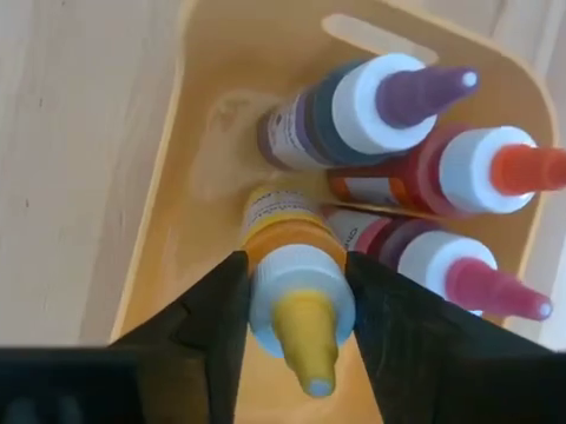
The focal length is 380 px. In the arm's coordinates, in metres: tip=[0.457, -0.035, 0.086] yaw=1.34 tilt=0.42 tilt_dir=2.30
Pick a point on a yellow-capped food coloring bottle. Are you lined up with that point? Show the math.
Yellow-capped food coloring bottle: pixel (291, 283)
Where the gripper would land: (291, 277)
Error right in the picture ≈ -0.007 m
Error up in the picture ≈ 0.003 m
Picture right, in the arm's axes = (cos(yaw), sin(yaw)) = (cos(1.34), sin(1.34)) = (0.229, 0.973)
Picture up, in the arm's axes = (-sin(yaw), cos(yaw)) = (-0.973, 0.229)
Move = error right × picture right + error up × picture up = -0.007 × (0.229, 0.973) + 0.003 × (-0.973, 0.229) = (-0.005, -0.006) m
New position = tip + move = (0.457, -0.035) + (-0.005, -0.006) = (0.452, -0.041) m
Length of the move = √((-0.005)² + (-0.006)²) = 0.008 m
Lined up (within 0.02 m)? 0.008 < 0.02, so yes
